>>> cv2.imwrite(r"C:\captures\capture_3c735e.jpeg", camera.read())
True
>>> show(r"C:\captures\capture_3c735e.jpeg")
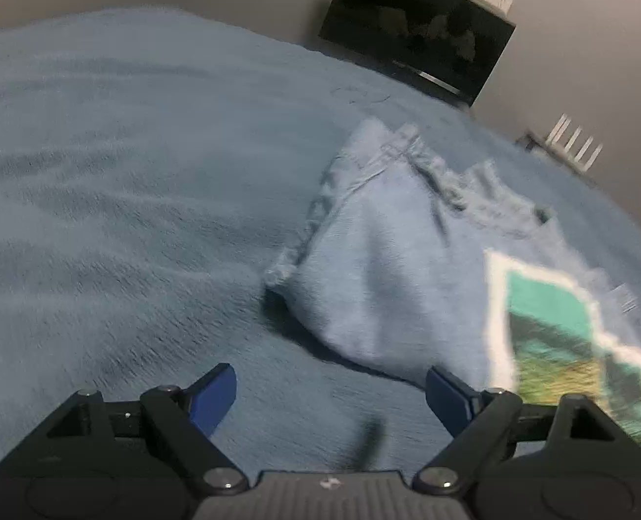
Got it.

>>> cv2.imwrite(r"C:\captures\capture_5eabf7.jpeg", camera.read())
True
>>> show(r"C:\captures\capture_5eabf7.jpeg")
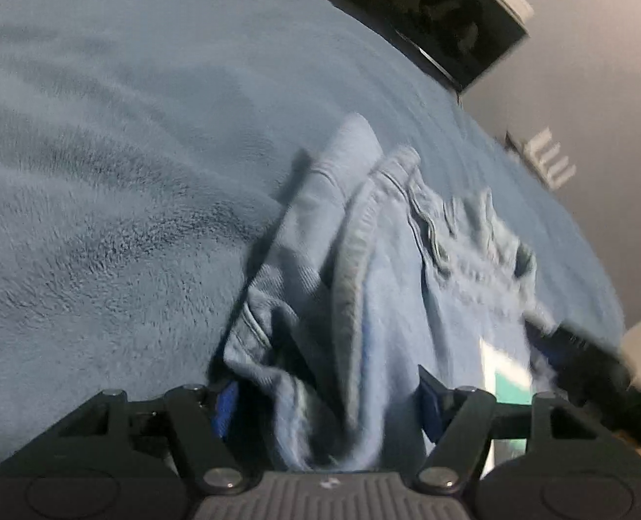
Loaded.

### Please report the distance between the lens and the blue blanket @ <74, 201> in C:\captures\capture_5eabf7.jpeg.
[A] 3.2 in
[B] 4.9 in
B

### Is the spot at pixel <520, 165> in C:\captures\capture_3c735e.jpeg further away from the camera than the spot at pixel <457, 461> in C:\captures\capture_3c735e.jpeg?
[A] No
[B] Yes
B

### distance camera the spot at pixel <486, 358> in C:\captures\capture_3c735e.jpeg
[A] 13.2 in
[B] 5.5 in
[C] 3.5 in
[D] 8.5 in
D

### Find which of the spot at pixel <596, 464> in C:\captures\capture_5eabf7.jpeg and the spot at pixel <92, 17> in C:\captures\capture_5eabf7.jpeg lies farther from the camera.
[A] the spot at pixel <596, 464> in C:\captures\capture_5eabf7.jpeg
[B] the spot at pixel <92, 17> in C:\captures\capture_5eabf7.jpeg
B

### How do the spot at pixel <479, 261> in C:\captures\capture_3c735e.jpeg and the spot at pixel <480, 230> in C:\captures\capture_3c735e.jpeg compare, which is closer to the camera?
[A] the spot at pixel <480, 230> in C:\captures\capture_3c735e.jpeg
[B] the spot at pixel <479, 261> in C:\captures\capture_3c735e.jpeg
B

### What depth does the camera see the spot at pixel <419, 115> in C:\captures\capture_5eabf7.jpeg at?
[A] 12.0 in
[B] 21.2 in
B

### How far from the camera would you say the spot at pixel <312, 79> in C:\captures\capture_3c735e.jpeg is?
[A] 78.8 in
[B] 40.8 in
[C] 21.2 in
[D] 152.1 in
C

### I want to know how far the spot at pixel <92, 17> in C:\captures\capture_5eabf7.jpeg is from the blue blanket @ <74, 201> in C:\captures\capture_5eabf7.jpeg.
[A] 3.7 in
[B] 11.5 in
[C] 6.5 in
C

